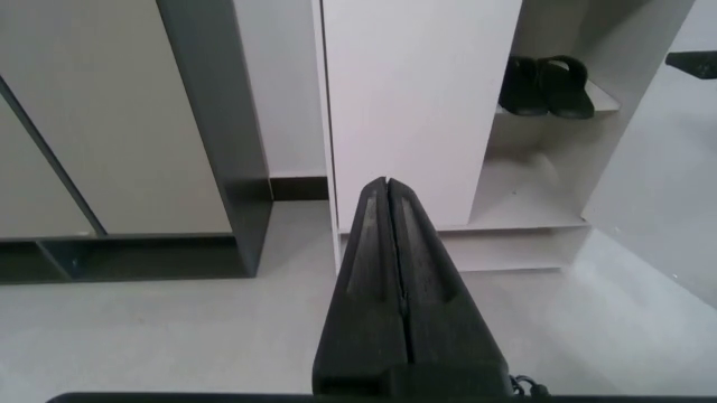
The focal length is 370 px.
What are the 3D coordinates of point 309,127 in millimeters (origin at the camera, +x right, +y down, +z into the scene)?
(-121, -211, 958)

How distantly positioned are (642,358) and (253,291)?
837mm

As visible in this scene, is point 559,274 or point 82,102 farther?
point 559,274

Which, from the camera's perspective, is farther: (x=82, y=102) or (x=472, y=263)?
(x=472, y=263)

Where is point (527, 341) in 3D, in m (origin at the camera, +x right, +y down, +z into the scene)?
(0.358, 0.282, 0.760)

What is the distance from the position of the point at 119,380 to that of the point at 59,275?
335mm

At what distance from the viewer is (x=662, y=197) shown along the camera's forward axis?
23.52 inches

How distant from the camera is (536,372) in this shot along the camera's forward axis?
0.712m

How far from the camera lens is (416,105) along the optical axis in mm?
602

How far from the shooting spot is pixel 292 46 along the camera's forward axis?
83.1 centimetres

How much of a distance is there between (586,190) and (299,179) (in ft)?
2.337

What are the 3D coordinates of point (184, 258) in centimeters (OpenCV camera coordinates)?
(-41.4, 12.1, 87.9)

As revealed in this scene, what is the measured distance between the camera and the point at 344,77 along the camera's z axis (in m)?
0.570

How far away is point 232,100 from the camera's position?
2.481 feet

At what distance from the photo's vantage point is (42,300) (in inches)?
33.01

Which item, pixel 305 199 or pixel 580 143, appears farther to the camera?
pixel 305 199

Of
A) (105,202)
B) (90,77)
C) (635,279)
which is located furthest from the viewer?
(635,279)

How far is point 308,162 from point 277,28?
1.165ft

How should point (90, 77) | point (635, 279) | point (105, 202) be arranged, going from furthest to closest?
point (635, 279)
point (105, 202)
point (90, 77)

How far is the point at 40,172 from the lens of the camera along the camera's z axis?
25.87 inches

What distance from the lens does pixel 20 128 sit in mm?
600

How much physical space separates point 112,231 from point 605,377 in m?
1.035

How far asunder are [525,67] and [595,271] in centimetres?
53.2
